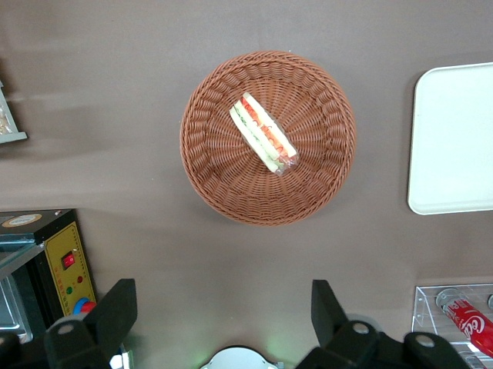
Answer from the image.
Q1. The sandwich — how far ahead of the fingertips along the approach axis? Round it.
A1. 31 centimetres

Q2. How much more forward travel do the fingers need to be level with the basket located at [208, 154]? Round it.
A2. 40 centimetres

Q3. Figure out whether the basket lies left or right of the hand.
A3. left

Q4. The sandwich sits on which side of the fingers, left or right?
A4. right

